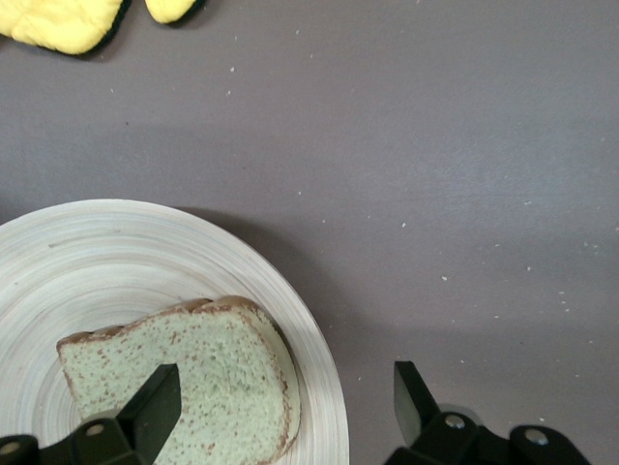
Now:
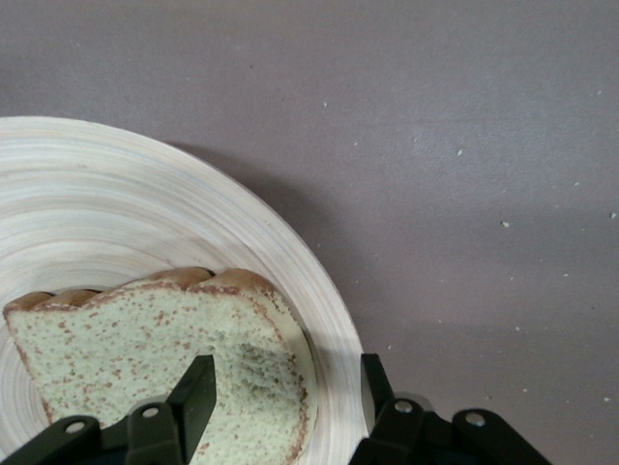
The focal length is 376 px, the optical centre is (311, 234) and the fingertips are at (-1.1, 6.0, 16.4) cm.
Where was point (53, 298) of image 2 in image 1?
[94, 333]
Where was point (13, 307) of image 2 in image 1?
[64, 341]
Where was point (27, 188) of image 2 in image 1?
[79, 251]
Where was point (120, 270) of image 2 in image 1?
[143, 309]
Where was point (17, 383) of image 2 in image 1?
[62, 405]
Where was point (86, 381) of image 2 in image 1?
[117, 398]
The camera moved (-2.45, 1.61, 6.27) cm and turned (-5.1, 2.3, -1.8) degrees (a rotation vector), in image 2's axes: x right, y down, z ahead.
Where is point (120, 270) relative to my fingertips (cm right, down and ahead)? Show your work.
Same point in image 1: (143, 309)
Lens distortion: small
With the camera's turn undone = (143, 309) rotated by (5.1, -2.3, 1.8) degrees = (125, 270)
Shift in x = 125 − 120 = 5 px, too small to triangulate
Estimated depth ≈ 18.8 cm
Right of the camera ≈ -9.7 cm
Down from the camera ≈ 1.9 cm
From the fingertips = (right, down, depth) − fingertips = (-9.7, 1.9, 18.8) − (-1.1, 6.0, 16.4) = (-8.6, -4.1, 2.4) cm
Is that point where the fingertips would close? no
